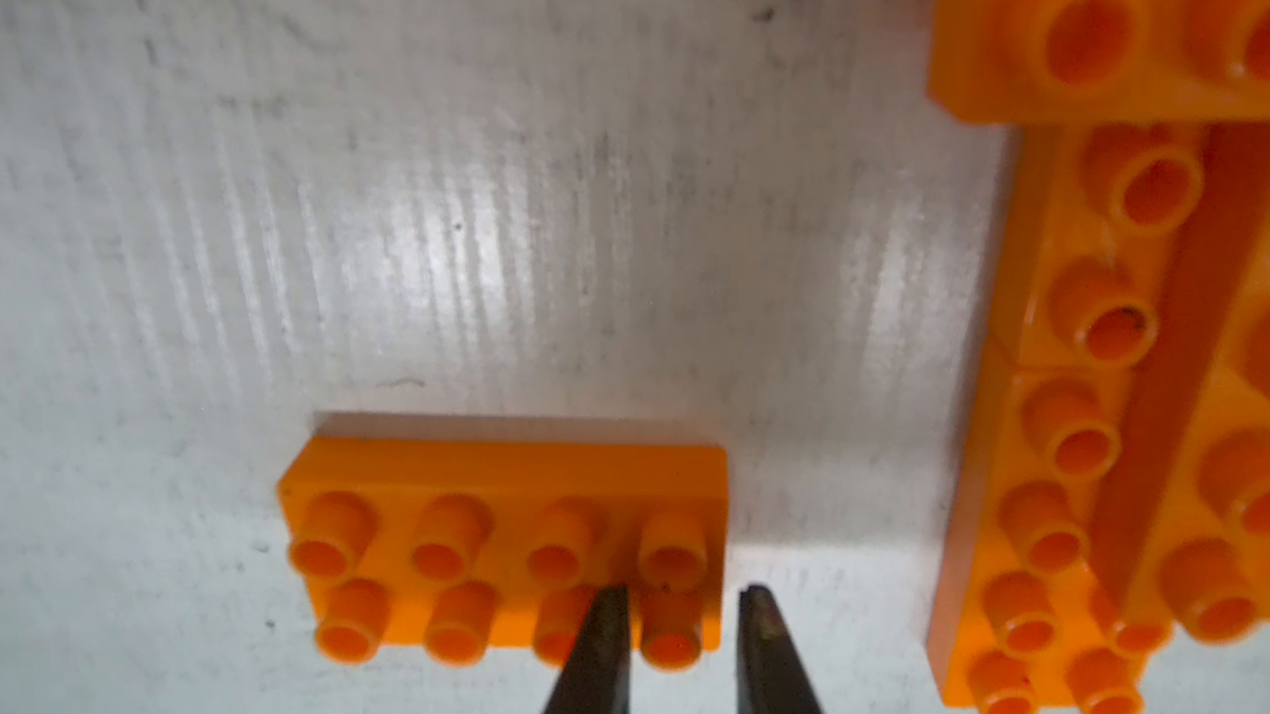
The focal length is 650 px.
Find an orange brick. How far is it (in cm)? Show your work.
Position in the image: (452, 545)
Edges: (498, 645), (504, 444)
Apparent span = √((504 - 498)² + (645 - 444)²) = 201 px
Real span ≈ 3.1 cm
Depth = focal length × real span / apparent span = 650 × 3.1 / 201 = 10.0 cm
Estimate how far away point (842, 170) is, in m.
0.08
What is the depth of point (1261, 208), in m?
0.07
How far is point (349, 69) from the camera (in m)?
0.08
